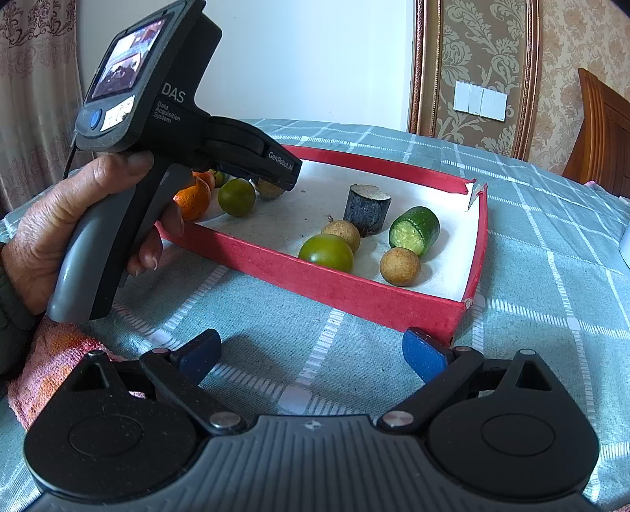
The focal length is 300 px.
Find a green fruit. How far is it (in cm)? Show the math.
Position in the image: (325, 249)
Edges: (304, 243), (353, 258)
Apparent size = sqrt((353 - 304)**2 + (258 - 243)**2) = 51 px
Real size ~ 3.1 cm
Distance = focal length * real size / apparent size = 300 * 3.1 / 51 = 18.2 cm
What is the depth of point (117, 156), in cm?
11.4
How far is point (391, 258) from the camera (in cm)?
17.9
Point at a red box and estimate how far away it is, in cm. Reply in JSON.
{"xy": [373, 301], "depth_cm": 15.1}
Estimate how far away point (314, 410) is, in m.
0.123
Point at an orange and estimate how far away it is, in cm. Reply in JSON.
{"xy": [193, 199], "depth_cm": 24.0}
